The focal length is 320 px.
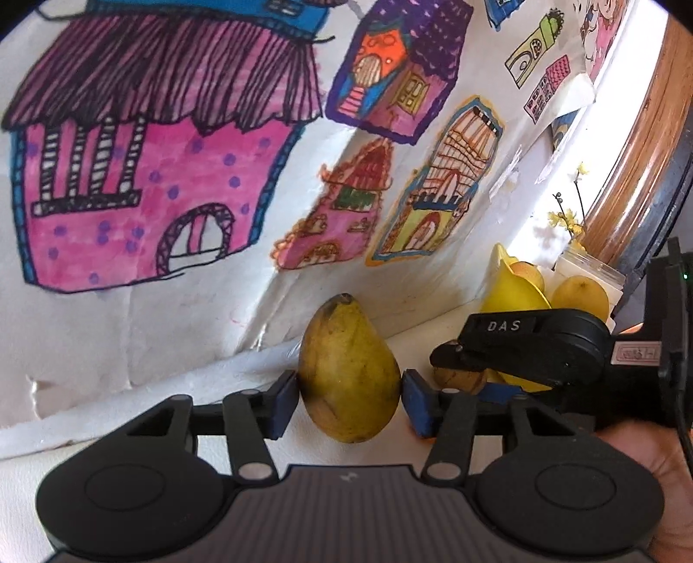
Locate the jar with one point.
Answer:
(584, 264)

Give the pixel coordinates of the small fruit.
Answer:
(460, 379)

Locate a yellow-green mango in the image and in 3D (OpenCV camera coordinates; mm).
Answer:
(348,372), at (0, 29, 126)

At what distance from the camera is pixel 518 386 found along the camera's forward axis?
0.214 meters

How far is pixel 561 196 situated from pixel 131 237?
1.441 ft

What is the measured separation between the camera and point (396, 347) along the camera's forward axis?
0.259 m

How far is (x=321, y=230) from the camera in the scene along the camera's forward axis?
11.3 cm

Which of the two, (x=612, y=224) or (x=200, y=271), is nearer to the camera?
(x=200, y=271)

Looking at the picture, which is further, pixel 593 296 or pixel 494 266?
pixel 494 266

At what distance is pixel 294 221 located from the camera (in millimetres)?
102

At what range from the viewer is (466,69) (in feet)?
0.329

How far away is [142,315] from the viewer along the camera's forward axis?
0.082m

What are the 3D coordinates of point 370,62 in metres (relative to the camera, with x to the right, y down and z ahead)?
(0.006, -0.069, 0.074)

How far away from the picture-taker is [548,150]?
25.8 cm

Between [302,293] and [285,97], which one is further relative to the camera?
[302,293]

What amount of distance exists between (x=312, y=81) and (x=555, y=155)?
1.128 feet

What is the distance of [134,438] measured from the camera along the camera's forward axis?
62 millimetres

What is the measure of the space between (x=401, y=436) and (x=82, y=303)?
17.8cm

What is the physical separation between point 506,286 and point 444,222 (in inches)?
5.59

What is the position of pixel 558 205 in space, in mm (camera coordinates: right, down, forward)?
(253, -114, 316)

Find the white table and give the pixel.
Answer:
[79, 452]
